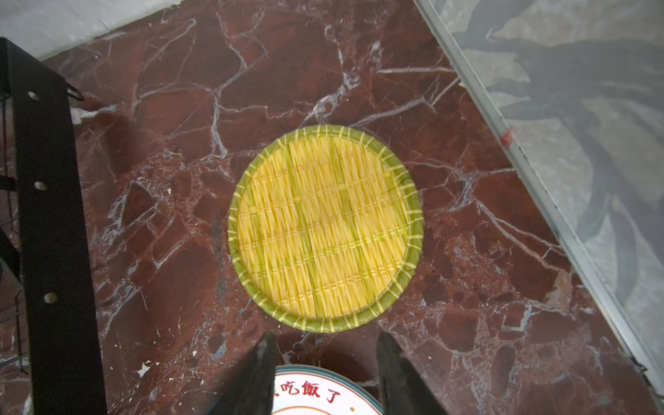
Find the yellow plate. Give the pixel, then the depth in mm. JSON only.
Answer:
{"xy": [325, 227], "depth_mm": 232}

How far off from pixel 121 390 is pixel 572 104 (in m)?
0.493

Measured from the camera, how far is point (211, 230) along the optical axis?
247 millimetres

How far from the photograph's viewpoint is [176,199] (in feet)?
0.843

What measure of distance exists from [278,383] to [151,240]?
188 millimetres

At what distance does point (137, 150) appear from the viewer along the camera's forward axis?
27.2 cm

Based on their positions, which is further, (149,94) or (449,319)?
(149,94)

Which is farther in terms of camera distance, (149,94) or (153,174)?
(149,94)

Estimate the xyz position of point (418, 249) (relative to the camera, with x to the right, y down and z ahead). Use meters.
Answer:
(0.083, 0.033, 0.205)

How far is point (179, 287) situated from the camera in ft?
0.778

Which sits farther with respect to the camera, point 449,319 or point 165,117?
point 165,117

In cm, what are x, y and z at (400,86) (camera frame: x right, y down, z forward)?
(8.6, -12.8, 26.3)

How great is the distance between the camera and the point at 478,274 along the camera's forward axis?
0.218 meters

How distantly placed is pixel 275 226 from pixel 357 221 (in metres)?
0.081

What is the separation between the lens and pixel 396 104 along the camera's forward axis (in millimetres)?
259

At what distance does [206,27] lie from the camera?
301 millimetres

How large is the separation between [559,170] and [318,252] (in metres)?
0.264

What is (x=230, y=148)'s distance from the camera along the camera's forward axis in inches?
10.42
